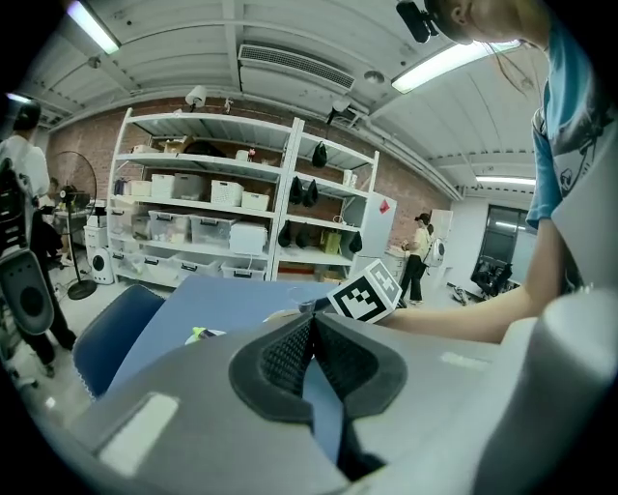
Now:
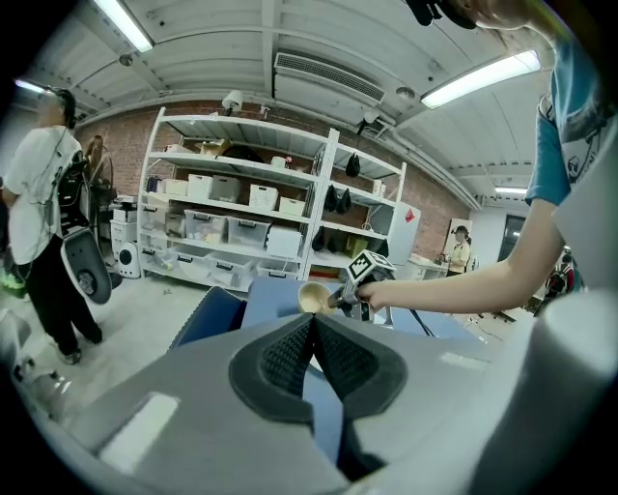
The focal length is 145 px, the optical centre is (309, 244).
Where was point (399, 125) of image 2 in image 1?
[372, 113]
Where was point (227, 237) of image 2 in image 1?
[191, 236]
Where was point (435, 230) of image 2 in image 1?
[414, 222]
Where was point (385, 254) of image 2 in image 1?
[359, 247]
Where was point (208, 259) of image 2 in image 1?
[173, 261]
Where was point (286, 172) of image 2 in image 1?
[250, 166]
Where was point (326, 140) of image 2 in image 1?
[290, 130]
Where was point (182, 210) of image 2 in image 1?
[147, 211]
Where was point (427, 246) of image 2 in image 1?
[407, 237]
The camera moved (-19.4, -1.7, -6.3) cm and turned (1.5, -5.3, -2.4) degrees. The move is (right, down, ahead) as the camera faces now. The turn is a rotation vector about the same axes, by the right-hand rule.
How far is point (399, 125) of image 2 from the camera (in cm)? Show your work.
Match in image 1: (372, 113)
Lens distortion: too large to triangulate
Depth by eye ≈ 152.8 cm
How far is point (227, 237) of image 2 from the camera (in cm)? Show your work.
Match in image 1: (191, 236)
Lens distortion: too large to triangulate
Depth by eye ≈ 141.1 cm
